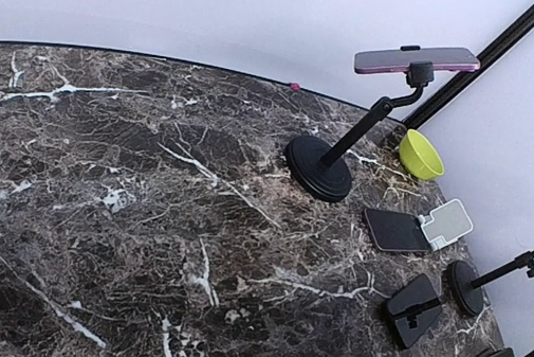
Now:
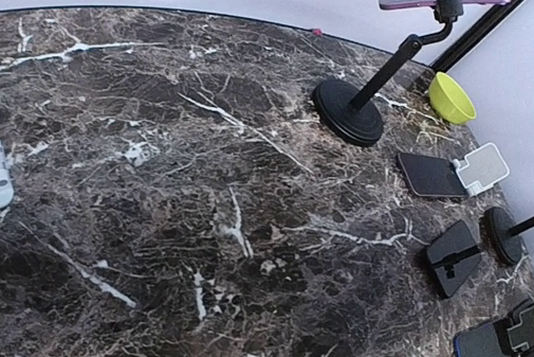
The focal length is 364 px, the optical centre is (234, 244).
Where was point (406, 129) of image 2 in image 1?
[374, 185]
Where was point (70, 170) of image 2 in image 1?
[50, 210]
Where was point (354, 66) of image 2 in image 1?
[328, 122]
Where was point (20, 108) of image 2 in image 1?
[7, 144]
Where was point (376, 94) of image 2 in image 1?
[348, 151]
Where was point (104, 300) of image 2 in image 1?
[76, 339]
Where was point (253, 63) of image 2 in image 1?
[230, 116]
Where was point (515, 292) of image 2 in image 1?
[475, 342]
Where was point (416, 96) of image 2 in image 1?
[386, 152]
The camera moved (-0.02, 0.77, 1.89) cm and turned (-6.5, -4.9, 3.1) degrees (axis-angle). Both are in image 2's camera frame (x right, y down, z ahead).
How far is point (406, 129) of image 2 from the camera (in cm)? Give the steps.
In image 1: (374, 185)
Lens distortion: too large to triangulate
Estimated depth ≈ 51.8 cm
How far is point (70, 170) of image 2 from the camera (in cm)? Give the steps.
In image 1: (50, 210)
Lens distortion: too large to triangulate
Estimated depth ≈ 29.0 cm
